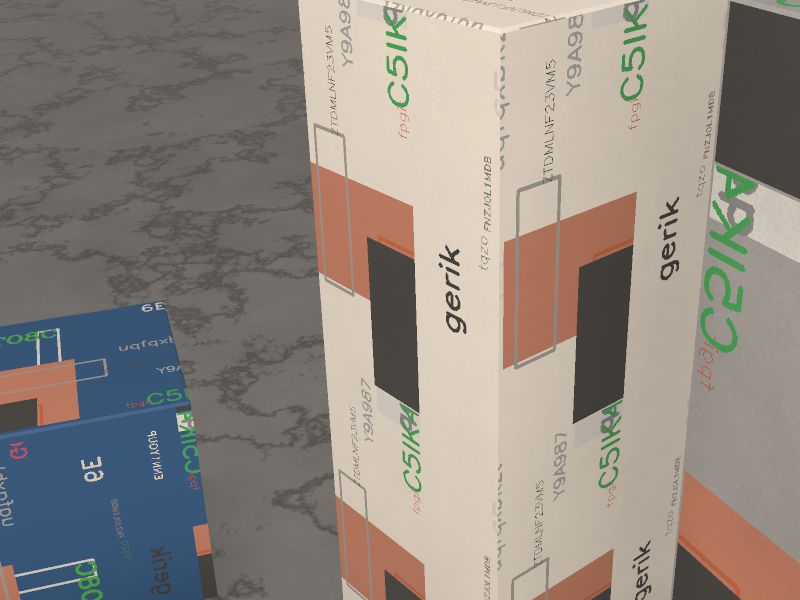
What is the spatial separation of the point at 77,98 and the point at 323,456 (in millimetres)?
564

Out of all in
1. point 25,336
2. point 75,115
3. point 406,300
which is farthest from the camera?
point 75,115

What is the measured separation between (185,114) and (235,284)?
0.31 metres

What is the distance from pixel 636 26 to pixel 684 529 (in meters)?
0.12

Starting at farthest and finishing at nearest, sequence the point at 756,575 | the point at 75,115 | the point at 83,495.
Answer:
1. the point at 75,115
2. the point at 83,495
3. the point at 756,575

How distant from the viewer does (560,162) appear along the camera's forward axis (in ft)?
0.78

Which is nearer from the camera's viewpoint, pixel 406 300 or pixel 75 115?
pixel 406 300

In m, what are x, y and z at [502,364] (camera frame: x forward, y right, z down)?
(0.247, 0.023, 0.014)

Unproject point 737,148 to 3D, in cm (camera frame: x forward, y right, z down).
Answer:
(22.0, 6.6, -3.0)

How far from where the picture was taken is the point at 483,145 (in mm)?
227

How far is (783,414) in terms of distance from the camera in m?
0.23

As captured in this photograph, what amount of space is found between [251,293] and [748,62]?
0.40 metres

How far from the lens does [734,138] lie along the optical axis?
0.722ft

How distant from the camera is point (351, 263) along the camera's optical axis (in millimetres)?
281

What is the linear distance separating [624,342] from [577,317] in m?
0.02

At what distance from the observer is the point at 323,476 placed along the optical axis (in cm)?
43.4

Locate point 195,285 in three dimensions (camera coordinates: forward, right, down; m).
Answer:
(0.590, -0.108, -0.008)

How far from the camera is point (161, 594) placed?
0.37 metres

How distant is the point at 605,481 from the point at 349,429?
0.07 metres

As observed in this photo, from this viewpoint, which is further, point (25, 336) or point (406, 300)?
point (25, 336)

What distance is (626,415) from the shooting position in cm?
28.5

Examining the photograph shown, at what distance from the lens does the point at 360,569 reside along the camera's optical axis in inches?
13.00

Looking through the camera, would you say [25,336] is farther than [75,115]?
No
